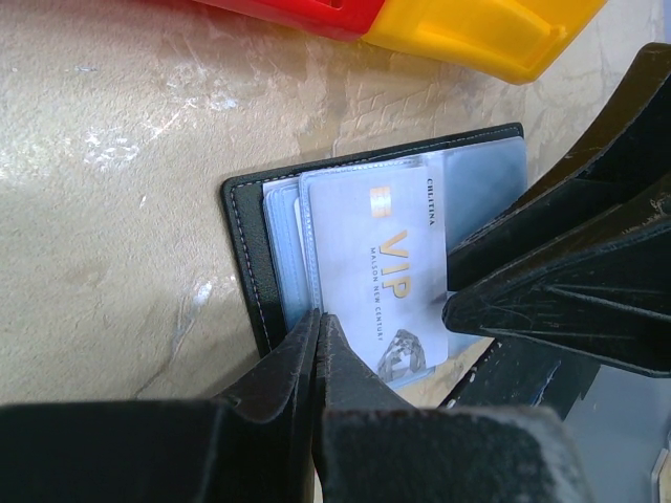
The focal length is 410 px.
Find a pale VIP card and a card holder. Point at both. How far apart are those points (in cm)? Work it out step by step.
Pale VIP card: at (379, 220), depth ≈ 15.2 cm
Card holder: at (241, 191), depth ≈ 13.2 cm
Offset in the image plane ≈ 4.7 cm
Depth offset = 15.2 − 13.2 = 2.0 cm
Distance = √(offset in the image plane² + depth offset²) = √(4.7² + 2.0²) = 5.1 cm
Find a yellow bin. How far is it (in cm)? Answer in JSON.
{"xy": [509, 39], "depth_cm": 17.0}
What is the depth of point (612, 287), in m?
0.136
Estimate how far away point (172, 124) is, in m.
0.121
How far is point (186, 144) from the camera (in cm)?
12.4
